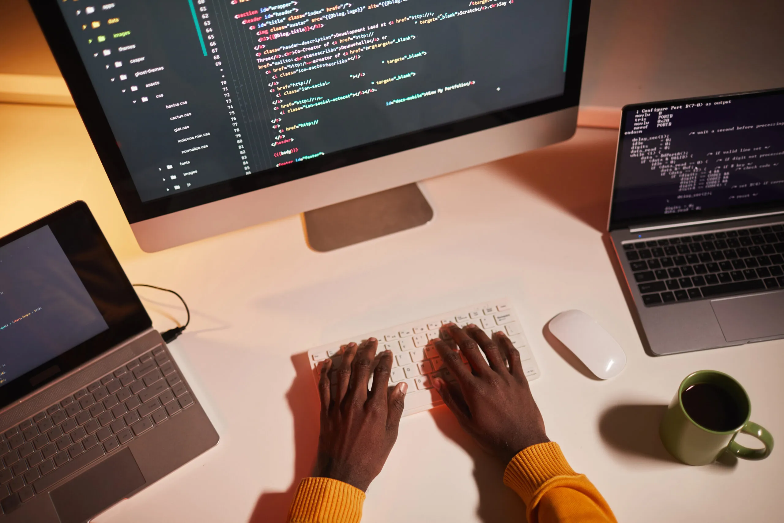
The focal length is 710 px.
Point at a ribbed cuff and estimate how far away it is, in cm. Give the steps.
Position in the image: (535, 469)
Edge pixels: (506, 485), (563, 454)
Apparent size = √((563 - 506)² + (485 - 454)²) = 65 px
Real size ≈ 7.3 cm
Depth = focal length · real size / apparent size = 710 · 7.3 / 65 = 79.7 cm
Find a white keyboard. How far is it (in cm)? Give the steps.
Position in the image: (426, 357)
Edge pixels: (314, 372), (522, 331)
Apparent size = √((522 - 314)² + (372 - 331)²) = 212 px
Real size ≈ 27.5 cm
Depth = focal length · real size / apparent size = 710 · 27.5 / 212 = 92.1 cm
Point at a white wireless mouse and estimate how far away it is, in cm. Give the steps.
Position in the image: (589, 342)
Edge pixels: (557, 315), (621, 370)
Apparent size = √((621 - 557)² + (370 - 315)²) = 84 px
Real size ≈ 10.7 cm
Depth = focal length · real size / apparent size = 710 · 10.7 / 84 = 90.4 cm
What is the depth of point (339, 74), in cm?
87.2
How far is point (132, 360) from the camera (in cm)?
91.2
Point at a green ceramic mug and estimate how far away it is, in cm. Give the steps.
Position in the image: (710, 420)
Edge pixels: (667, 409), (772, 437)
Apparent size = √((772 - 667)² + (437 - 409)²) = 109 px
Real size ≈ 12.1 cm
Depth = focal length · real size / apparent size = 710 · 12.1 / 109 = 78.8 cm
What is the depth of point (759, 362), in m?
0.896
